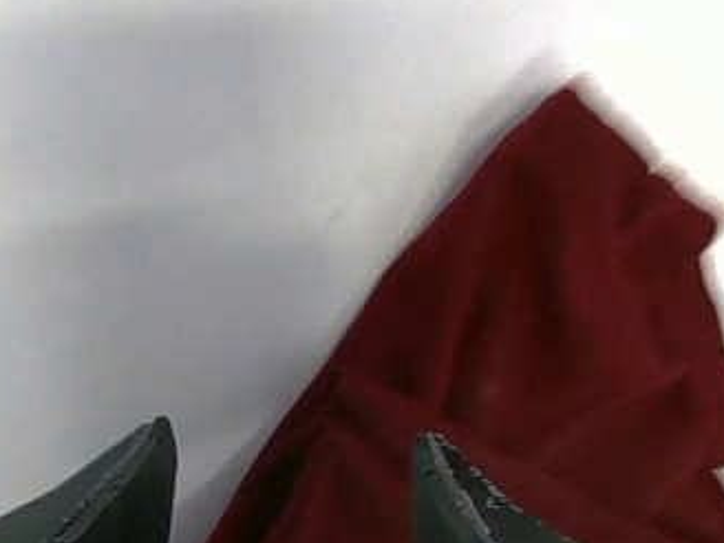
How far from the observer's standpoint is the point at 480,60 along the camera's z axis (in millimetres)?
206

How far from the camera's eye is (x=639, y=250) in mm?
222

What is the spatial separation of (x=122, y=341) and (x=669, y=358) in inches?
5.69

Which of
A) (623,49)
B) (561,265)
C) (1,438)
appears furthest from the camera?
(623,49)

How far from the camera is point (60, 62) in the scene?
16.4 centimetres

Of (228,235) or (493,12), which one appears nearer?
(228,235)

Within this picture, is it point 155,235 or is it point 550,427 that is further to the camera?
point 550,427

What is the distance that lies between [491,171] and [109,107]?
3.27 inches

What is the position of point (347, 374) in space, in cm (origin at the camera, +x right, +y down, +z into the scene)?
(-0.3, 2.3, 19.5)

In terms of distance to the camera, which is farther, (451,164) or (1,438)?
(451,164)

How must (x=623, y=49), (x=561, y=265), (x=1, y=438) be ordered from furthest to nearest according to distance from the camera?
(x=623, y=49)
(x=561, y=265)
(x=1, y=438)

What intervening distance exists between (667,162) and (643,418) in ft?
0.227

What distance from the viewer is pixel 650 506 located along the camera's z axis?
0.236 meters

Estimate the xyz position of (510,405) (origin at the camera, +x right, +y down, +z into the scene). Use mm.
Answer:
(36, 33, 210)

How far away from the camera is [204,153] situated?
0.587 ft

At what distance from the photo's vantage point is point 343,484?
0.635 feet

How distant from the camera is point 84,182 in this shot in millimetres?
169

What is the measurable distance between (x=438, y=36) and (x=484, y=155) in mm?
30

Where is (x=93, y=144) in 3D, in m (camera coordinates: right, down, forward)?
(-0.052, -0.025, 0.169)

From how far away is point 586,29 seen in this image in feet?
0.718

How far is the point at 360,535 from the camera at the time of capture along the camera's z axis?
196mm

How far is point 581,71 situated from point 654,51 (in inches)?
0.96

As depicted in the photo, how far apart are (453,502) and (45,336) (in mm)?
99
